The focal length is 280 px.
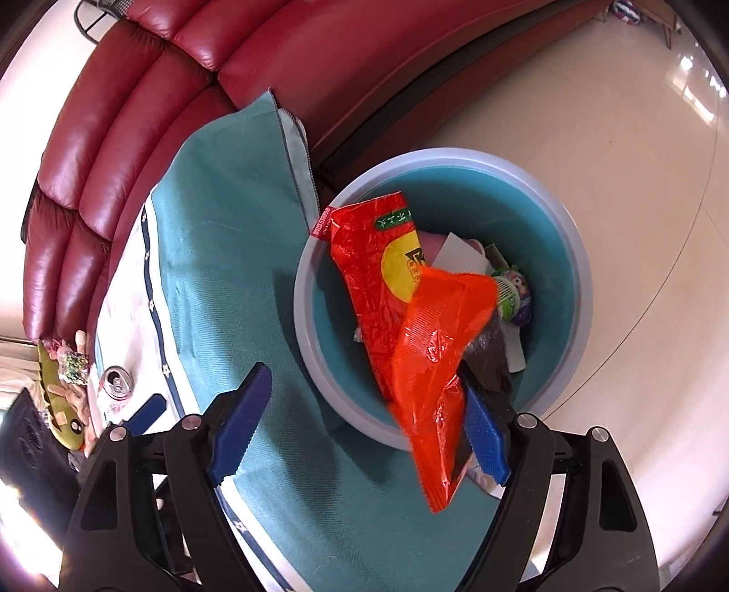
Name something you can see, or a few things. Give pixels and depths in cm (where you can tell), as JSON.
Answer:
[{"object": "drink can", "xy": [116, 382]}, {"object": "large red snack bag", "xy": [368, 273], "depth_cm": 25.2}, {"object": "small orange wrapper", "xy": [437, 364]}, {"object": "round grey-and-teal bin", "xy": [579, 282], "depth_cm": 14.5}]

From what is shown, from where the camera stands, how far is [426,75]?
38.6 cm

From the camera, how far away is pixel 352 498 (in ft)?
0.538

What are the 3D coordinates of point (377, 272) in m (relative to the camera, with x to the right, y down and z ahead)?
(0.015, -0.020, 0.253)

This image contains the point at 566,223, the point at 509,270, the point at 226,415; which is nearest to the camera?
the point at 226,415

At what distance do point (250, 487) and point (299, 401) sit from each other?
0.289ft

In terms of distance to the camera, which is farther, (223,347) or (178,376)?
(178,376)

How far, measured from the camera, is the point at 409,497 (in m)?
0.199

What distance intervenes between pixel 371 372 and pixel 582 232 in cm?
57.1

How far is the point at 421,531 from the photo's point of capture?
169 mm

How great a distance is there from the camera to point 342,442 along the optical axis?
8.05 inches

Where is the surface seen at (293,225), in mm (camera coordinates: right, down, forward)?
(-94, -96, 377)

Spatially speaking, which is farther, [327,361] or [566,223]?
[327,361]

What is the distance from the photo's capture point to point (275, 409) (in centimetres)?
18.0

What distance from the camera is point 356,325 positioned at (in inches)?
11.68

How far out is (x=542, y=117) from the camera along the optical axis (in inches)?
20.69

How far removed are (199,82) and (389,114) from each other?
0.652m

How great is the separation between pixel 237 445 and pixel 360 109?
0.455 m
